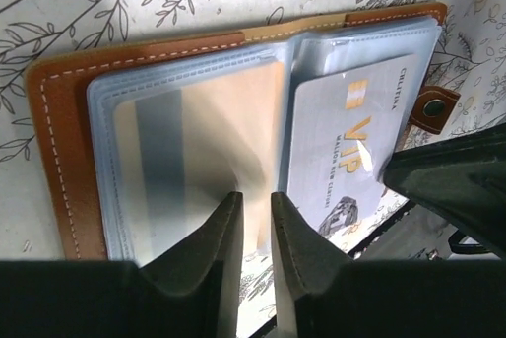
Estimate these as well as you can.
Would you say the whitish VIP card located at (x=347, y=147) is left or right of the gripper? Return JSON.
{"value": "right"}
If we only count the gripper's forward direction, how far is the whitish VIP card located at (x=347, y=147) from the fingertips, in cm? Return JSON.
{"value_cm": 2.5}
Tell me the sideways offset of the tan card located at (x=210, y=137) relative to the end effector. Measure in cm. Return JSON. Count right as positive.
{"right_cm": -1.4}
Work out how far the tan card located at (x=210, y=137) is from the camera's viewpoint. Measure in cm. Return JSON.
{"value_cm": 12.8}
